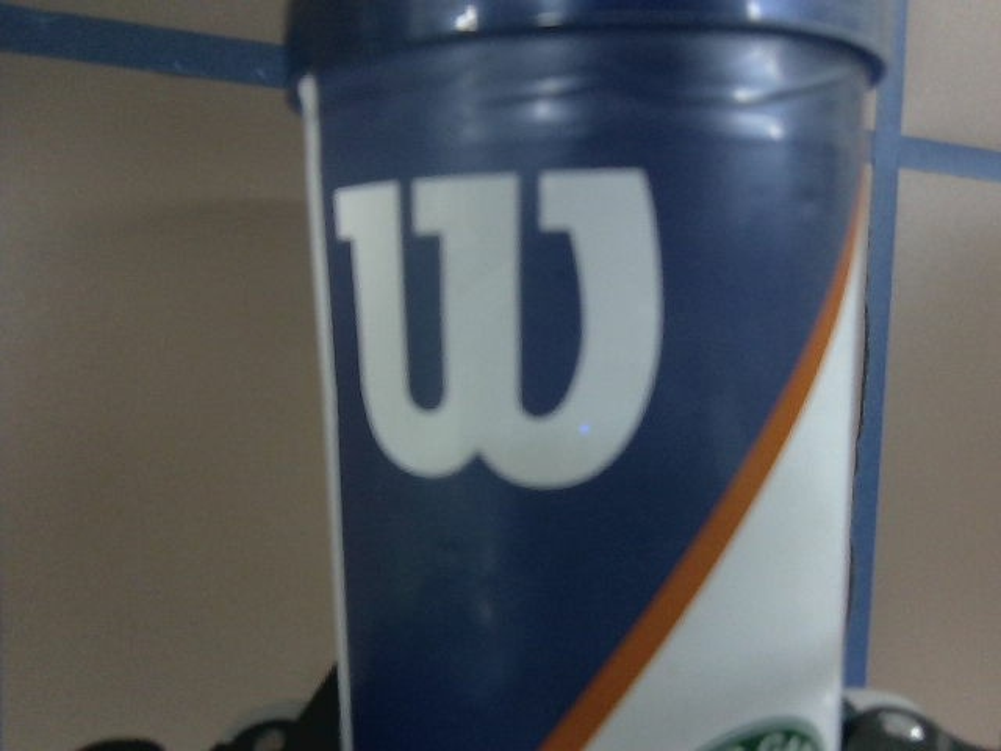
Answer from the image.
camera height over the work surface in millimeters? The camera is at 179 millimetres.
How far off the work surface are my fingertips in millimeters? The drop is 34 millimetres.
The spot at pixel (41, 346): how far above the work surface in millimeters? Its height is 0 millimetres.
